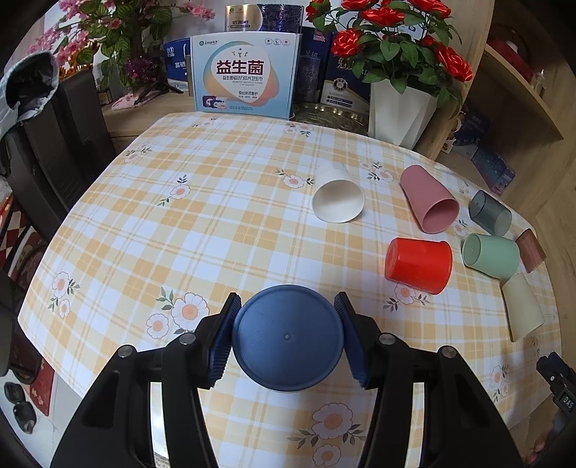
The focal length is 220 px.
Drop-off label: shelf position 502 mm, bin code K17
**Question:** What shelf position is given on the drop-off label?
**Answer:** 502 mm

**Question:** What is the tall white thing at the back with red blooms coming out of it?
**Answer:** It is a white pot holding red roses with green leaves.

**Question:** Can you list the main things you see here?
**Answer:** Colourful cups, a black gripper, red roses, pink flowers, boxes and a checked tablecloth

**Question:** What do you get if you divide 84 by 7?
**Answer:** 12

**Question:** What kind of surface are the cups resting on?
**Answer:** They are on a table covered with a checked cloth that has a flower pattern.

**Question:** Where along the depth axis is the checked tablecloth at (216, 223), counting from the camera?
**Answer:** 25.9 cm.

